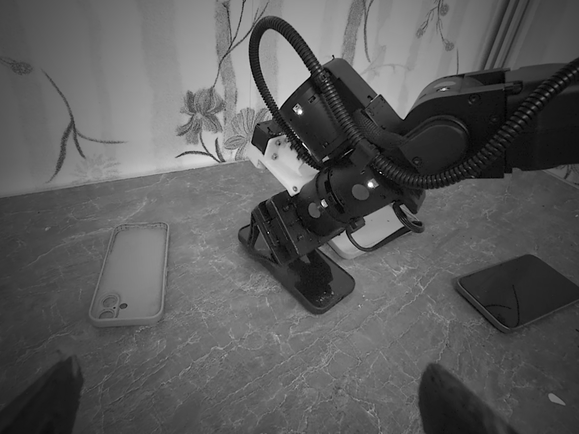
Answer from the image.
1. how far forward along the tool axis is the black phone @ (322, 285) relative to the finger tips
9.5 inches
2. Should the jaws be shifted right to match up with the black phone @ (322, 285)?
yes
